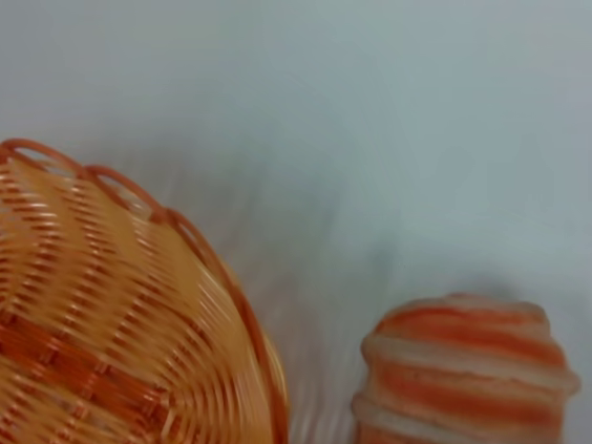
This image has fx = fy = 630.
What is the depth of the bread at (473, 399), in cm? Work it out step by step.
True size ≈ 6.0 cm
Endpoints: (354, 399), (567, 399)
Apparent size = 567 - 354 = 213 px
Distance from the camera = focal length × true size / apparent size = 630 × 6.0 / 213 = 17.7 cm
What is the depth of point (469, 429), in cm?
17.3
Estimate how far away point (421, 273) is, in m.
0.217
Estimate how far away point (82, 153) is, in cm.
25.4
